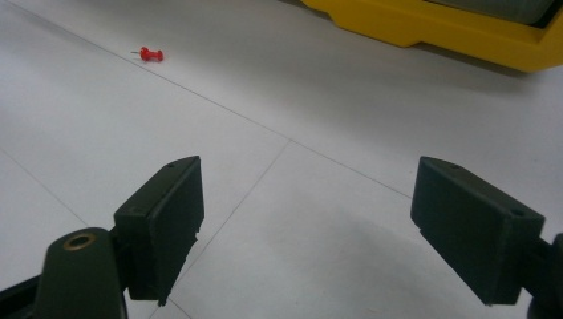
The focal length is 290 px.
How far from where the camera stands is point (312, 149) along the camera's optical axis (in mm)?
153

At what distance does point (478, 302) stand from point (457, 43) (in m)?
0.14

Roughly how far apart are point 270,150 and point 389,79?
3.43 inches

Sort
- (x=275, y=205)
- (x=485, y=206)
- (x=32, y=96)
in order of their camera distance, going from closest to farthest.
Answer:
1. (x=485, y=206)
2. (x=275, y=205)
3. (x=32, y=96)

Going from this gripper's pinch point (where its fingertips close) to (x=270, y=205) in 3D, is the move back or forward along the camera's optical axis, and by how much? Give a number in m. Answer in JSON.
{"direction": "forward", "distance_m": 0.025}

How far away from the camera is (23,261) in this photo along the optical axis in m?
0.13

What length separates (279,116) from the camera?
0.17m

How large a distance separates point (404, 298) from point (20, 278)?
162 millimetres

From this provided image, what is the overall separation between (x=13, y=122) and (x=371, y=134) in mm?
217

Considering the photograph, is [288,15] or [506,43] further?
[288,15]

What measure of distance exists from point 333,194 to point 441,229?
0.203 feet

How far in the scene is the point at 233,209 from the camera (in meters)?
0.14

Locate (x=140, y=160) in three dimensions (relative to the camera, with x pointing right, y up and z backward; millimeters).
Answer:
(-77, -1, -157)

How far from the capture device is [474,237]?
6.8 centimetres

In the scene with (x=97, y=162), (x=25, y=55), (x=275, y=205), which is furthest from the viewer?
(x=25, y=55)

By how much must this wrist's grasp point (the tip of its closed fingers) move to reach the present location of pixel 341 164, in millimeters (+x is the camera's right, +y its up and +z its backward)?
(22, 4, -34)

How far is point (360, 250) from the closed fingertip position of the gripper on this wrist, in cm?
4.3

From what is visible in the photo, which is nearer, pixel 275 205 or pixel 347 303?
pixel 347 303

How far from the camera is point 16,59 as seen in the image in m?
0.21

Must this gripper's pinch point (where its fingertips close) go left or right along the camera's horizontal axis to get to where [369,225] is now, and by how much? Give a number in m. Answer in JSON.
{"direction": "right", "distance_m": 0.031}

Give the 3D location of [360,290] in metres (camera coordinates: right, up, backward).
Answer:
(0.032, -0.053, -0.115)

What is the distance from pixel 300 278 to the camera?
0.12 metres

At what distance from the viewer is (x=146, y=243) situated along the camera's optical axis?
6.5 centimetres

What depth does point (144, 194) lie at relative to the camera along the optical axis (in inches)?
2.84

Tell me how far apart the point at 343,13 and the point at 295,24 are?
0.04m

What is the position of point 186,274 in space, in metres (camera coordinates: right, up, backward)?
(-0.040, -0.049, -0.123)
